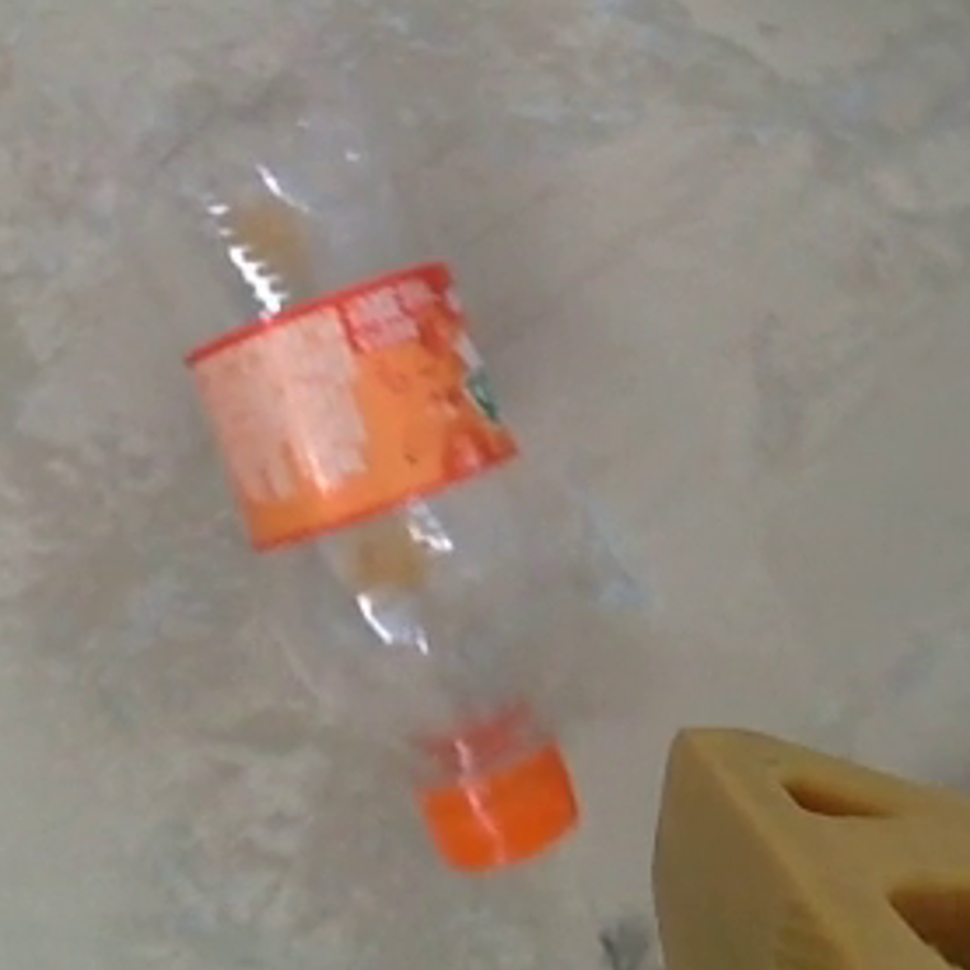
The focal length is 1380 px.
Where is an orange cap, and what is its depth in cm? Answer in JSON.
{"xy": [495, 800], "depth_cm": 26.4}
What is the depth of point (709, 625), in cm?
31.7
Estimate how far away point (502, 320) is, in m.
0.323
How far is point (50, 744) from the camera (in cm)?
29.6
